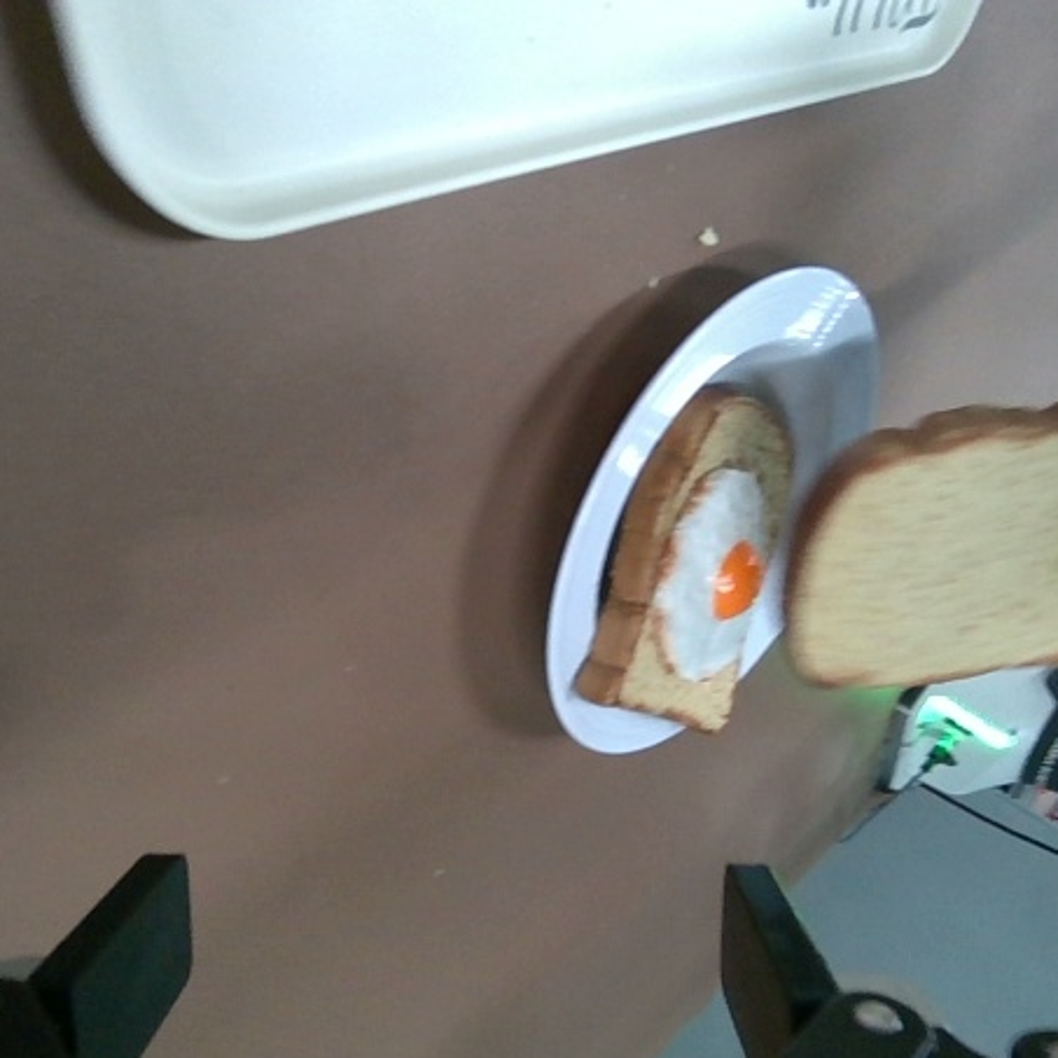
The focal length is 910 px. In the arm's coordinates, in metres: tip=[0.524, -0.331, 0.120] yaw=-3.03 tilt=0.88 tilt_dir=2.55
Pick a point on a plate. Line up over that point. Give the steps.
Plate: pixel (790, 339)
Spot straight below the gripper: (151, 609)
Error right in the image ≈ 0.258 m
Error up in the image ≈ 0.013 m
Image right, in the arm's axes = (cos(yaw), sin(yaw)) = (cos(-3.03), sin(-3.03)) = (-0.994, -0.111)
Image up, in the arm's axes = (-sin(yaw), cos(yaw)) = (0.111, -0.994)
Move = error right × image right + error up × image up = 0.258 × (-0.994, -0.111) + 0.013 × (0.111, -0.994) = (-0.255, -0.042) m
Goal = tip + move = (0.524, -0.331) + (-0.255, -0.042) = (0.269, -0.373) m
Distance to move = √((-0.255)² + (-0.042)²) = 0.258 m
Lined up already (within 0.02 m)? 0.258 ≥ 0.02, so no
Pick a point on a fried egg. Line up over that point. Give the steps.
Fried egg: pixel (706, 594)
Spot straight below the gripper: (151, 609)
Error right in the image ≈ 0.197 m
Error up in the image ≈ -0.073 m
Image right, in the arm's axes = (cos(yaw), sin(yaw)) = (cos(-3.03), sin(-3.03)) = (-0.994, -0.111)
Image up, in the arm's axes = (-sin(yaw), cos(yaw)) = (0.111, -0.994)
Move = error right × image right + error up × image up = 0.197 × (-0.994, -0.111) + (-0.073) × (0.111, -0.994) = (-0.204, 0.051) m
Goal = tip + move = (0.524, -0.331) + (-0.204, 0.051) = (0.320, -0.280) m
Distance to move = √((-0.204)² + 0.051²) = 0.210 m
Lined up already (within 0.02 m)? 0.210 ≥ 0.02, so no
